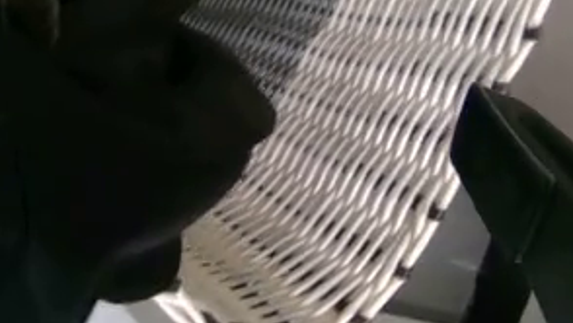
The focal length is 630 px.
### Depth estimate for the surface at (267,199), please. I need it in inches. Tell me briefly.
Looking through the camera, the surface at (267,199) is about 15.2in away.

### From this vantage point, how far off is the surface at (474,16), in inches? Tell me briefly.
The camera sees the surface at (474,16) at a depth of 13.7in.

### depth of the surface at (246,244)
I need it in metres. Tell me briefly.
The camera is separated from the surface at (246,244) by 0.364m.

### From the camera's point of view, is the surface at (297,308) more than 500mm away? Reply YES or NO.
NO

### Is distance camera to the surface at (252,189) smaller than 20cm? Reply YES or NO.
NO

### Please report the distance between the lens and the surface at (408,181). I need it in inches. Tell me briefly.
In camera coordinates, the surface at (408,181) has a depth of 13.3in.

